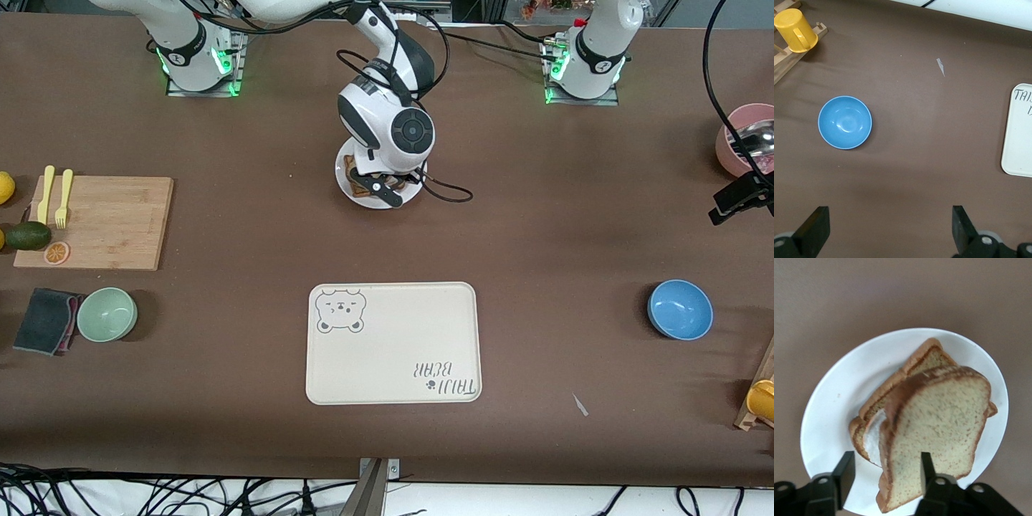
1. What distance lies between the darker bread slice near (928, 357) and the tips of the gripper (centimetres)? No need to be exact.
9 cm
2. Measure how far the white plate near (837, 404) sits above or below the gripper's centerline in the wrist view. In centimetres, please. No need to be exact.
4 cm up
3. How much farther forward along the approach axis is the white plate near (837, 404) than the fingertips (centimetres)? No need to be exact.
3 cm
